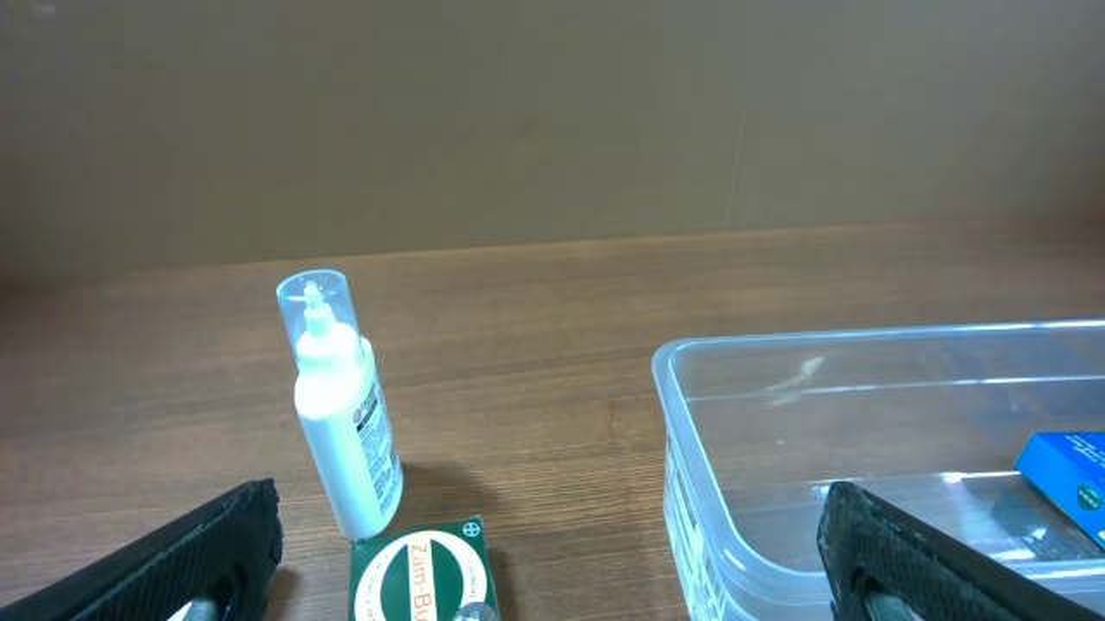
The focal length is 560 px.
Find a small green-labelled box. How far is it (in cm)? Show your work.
Location: (420, 577)
Edge pixels: (351, 568), (491, 568)
Apparent size = 491 − 351 = 140 px
Physical size ≈ 6.2 cm
Distance from the camera = focal length × physical size / apparent size = 560 × 6.2 / 140 = 24.8 cm
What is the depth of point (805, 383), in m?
0.283
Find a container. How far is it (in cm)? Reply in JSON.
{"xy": [903, 411], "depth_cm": 30.1}
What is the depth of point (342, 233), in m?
0.593
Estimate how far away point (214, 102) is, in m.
0.514
